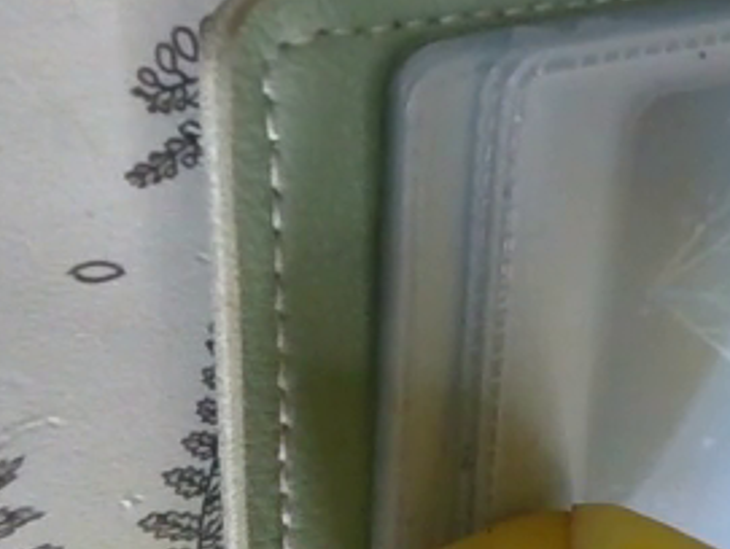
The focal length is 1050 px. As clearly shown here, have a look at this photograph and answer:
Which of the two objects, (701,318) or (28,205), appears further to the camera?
(701,318)

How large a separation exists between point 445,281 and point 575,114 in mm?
16

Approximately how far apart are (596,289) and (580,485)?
0.02 m

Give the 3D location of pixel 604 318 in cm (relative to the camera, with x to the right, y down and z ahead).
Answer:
(2.0, 0.4, 8.7)

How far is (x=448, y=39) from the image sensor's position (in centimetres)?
7.3

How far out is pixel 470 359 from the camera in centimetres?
8.2

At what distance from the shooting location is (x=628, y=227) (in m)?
0.08

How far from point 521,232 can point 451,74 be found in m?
0.01

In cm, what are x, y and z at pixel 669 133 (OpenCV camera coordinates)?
(2.5, -1.1, 8.3)

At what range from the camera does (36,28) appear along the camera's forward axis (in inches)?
2.55

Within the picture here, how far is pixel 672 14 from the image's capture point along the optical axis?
81 mm

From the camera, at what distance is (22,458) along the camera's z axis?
0.250 feet

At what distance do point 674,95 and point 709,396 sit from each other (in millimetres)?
33

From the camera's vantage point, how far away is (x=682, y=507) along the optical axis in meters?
0.10

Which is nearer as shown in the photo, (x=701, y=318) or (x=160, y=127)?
(x=160, y=127)

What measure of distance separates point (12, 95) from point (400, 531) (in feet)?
0.15

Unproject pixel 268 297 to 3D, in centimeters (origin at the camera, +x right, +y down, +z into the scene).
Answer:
(-0.6, 0.1, 7.5)

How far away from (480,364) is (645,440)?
0.078 feet

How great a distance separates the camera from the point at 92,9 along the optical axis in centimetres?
6.6

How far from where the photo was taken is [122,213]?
0.07 meters
